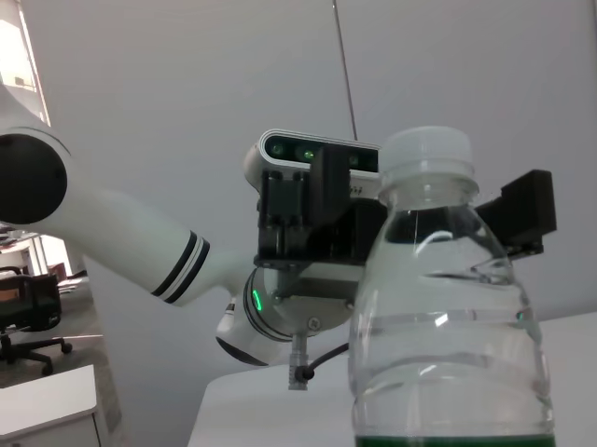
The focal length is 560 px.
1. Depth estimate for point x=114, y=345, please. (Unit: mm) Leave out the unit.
782
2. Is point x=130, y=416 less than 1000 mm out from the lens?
yes
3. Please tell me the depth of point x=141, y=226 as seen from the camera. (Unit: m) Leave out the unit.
0.417
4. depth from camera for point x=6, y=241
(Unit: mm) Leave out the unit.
4308
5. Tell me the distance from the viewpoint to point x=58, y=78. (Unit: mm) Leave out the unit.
730
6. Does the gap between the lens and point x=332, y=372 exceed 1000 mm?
no
